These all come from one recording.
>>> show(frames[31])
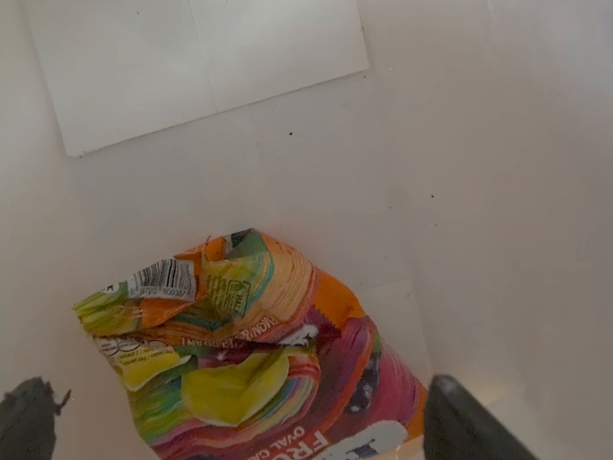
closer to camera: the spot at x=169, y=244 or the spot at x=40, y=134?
The spot at x=40, y=134
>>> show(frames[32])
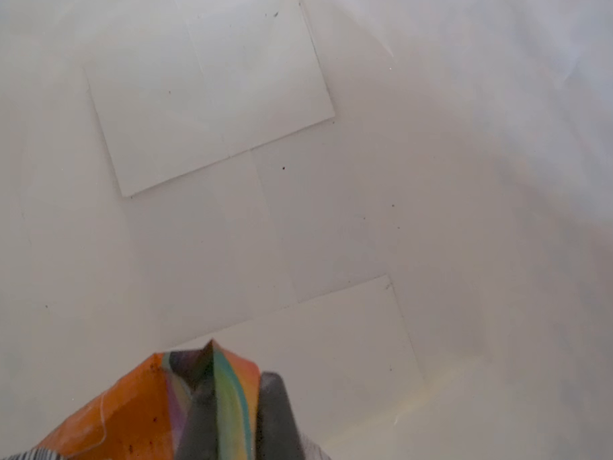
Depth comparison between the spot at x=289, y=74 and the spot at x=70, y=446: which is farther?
The spot at x=289, y=74
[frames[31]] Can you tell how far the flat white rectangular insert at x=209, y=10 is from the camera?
18.9 centimeters
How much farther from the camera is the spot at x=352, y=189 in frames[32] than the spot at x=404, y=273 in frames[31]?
5.7 centimeters
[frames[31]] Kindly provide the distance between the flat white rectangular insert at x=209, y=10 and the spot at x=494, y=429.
17.6 centimeters
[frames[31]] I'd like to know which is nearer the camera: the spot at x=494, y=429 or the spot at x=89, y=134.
The spot at x=494, y=429
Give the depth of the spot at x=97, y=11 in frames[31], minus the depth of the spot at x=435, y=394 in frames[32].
-12.7 centimeters
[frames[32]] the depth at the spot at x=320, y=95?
28.5 centimeters
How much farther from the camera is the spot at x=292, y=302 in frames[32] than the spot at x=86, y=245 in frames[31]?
9.9 centimeters
